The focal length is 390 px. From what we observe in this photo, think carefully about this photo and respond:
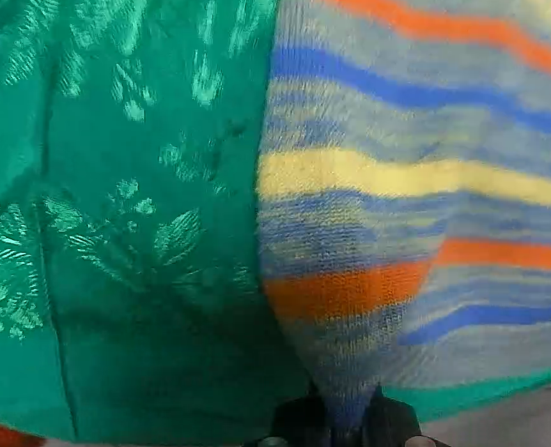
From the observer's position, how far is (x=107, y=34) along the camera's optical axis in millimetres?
84

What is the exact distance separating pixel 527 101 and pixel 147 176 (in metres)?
0.109

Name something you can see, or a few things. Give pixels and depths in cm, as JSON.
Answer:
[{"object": "green brocade cloth", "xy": [26, 101], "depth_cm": 8.3}, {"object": "striped knitted sweater", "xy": [473, 152], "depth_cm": 10.2}]

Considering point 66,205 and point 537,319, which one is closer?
point 66,205

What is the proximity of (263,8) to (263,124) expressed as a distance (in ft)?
0.098

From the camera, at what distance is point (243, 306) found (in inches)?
3.76

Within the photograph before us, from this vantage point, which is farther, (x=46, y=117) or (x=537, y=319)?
(x=537, y=319)

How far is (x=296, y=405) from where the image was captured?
0.091 meters

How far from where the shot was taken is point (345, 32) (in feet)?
0.302

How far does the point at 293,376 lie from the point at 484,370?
66 mm

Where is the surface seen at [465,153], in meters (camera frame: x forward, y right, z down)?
(0.102, 0.052, -0.021)

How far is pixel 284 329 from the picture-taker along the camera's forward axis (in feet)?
0.317

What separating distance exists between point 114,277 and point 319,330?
52 mm

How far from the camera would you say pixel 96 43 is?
0.084 meters

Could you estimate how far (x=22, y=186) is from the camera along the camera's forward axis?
86 mm

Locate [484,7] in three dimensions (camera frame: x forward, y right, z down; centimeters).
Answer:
(9.8, 6.1, -7.0)

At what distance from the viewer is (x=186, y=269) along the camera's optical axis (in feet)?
0.304
